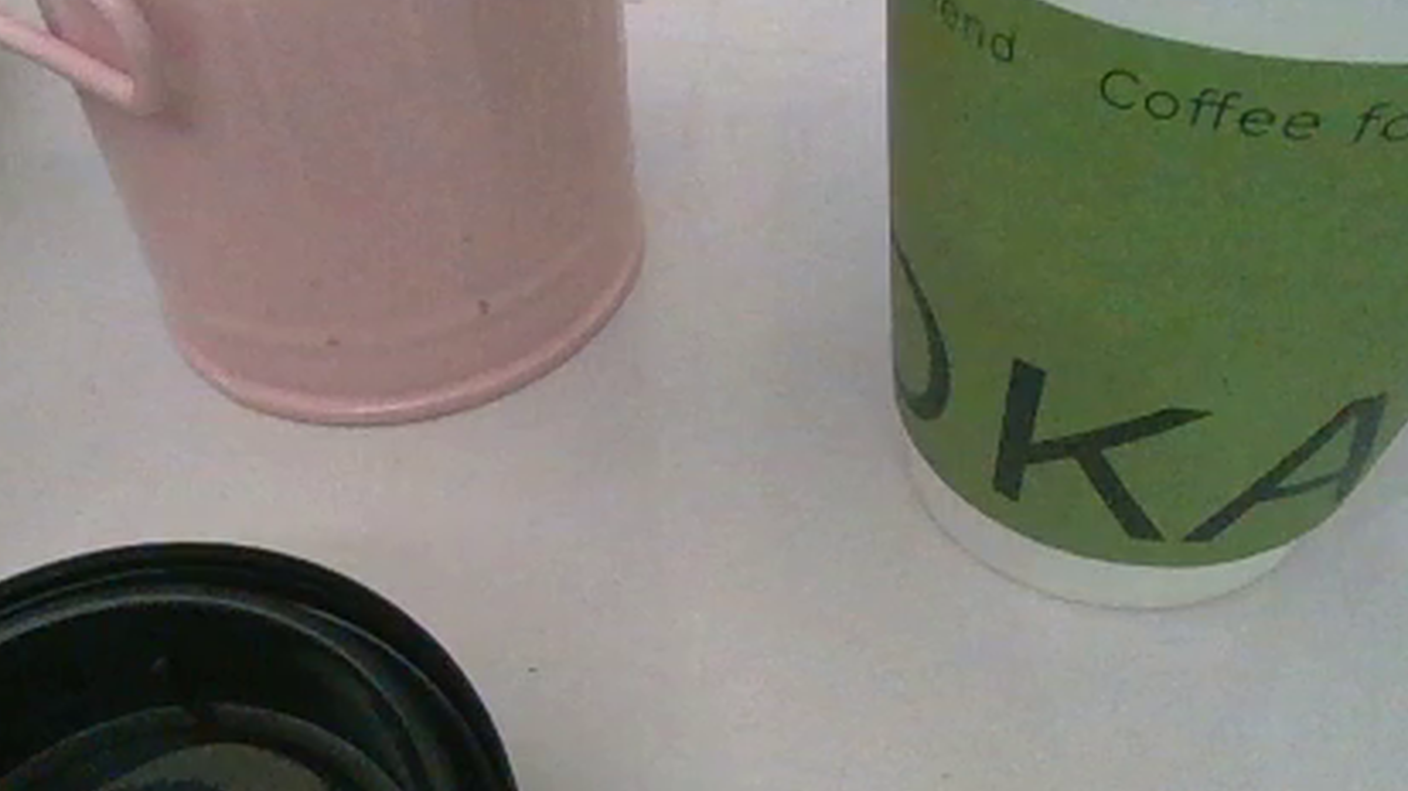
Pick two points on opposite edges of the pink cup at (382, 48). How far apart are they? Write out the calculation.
Actual size: about 8.9 cm
Edges: (27, 57), (623, 43)
Apparent size = sqrt((623 - 27)^2 + (57 - 43)^2) = 596 px
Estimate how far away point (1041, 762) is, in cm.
17.5
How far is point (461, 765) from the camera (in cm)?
13.8
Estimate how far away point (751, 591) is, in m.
0.198
